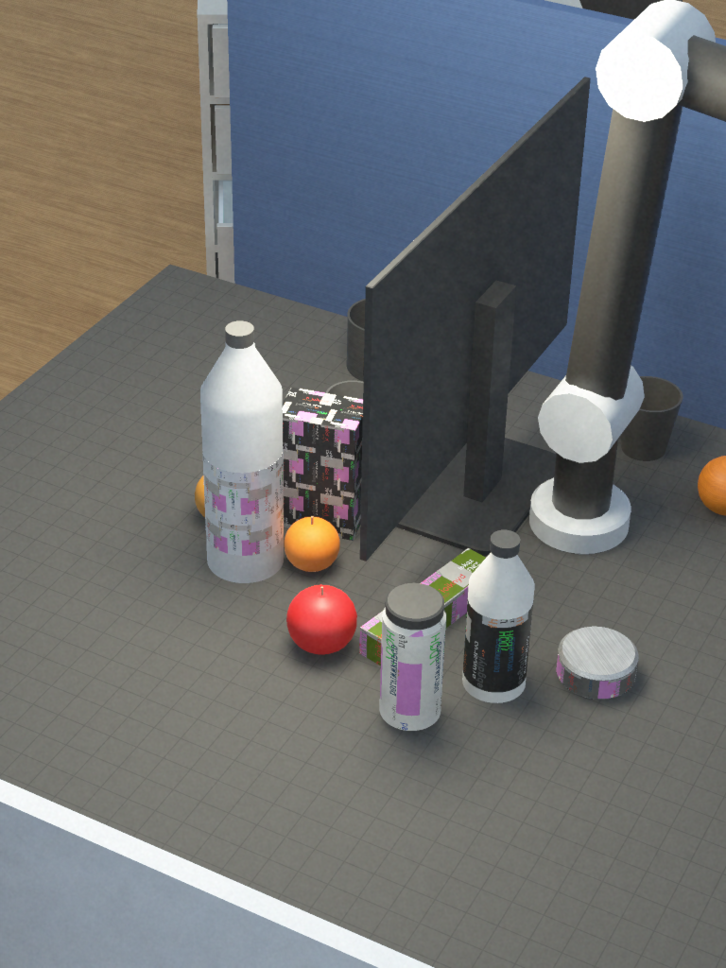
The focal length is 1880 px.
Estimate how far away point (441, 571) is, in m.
2.086
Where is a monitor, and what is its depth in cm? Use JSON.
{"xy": [470, 344], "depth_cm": 211.4}
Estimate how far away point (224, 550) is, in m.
2.102
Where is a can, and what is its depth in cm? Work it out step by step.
Position in the image: (596, 663)
Edge pixels: (558, 657), (636, 668)
Apparent size = √((636 - 558)² + (668 - 657)²) = 79 px
Real size ≈ 8.3 cm
Depth = focal length × real size / apparent size = 1880 × 8.3 / 79 = 197.5 cm
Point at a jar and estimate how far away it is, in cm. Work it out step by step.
Position in the image: (412, 656)
Edge pixels: (381, 655), (443, 657)
Apparent size = √((443 - 381)² + (657 - 655)²) = 62 px
Real size ≈ 6.3 cm
Depth = focal length × real size / apparent size = 1880 × 6.3 / 62 = 191.0 cm
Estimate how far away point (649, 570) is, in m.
2.155
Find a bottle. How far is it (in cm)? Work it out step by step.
Position in the image: (498, 623)
Edge pixels: (467, 613), (531, 619)
Apparent size = √((531 - 467)² + (619 - 613)²) = 64 px
Real size ≈ 6.6 cm
Depth = focal length × real size / apparent size = 1880 × 6.6 / 64 = 193.9 cm
